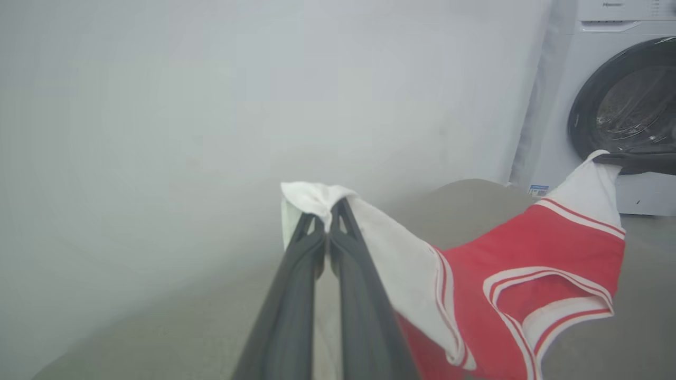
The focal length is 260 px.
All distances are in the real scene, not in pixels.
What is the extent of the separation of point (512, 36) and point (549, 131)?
35.2 cm

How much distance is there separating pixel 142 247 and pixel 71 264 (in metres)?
0.134

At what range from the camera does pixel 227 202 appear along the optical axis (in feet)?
1.923

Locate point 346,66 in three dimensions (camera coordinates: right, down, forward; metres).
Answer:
(0.020, -0.265, 0.597)

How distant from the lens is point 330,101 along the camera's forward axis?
0.610 metres

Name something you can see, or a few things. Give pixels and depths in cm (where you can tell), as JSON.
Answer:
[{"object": "garment", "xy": [507, 285]}, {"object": "white washing machine", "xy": [608, 79], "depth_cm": 73.8}]

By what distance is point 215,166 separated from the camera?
549mm

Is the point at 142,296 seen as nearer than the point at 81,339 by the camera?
No

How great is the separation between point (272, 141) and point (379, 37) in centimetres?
35.4

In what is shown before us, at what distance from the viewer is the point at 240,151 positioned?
560 mm

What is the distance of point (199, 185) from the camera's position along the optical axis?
548mm

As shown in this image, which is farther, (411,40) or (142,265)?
(411,40)

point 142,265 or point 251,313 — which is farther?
point 142,265

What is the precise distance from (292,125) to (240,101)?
12.1cm

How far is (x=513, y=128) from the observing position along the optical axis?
93.6 centimetres

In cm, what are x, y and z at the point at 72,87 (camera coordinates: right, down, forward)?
(-44.6, -15.6, 40.6)

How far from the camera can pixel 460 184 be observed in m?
0.887

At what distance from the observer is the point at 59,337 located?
0.522 meters
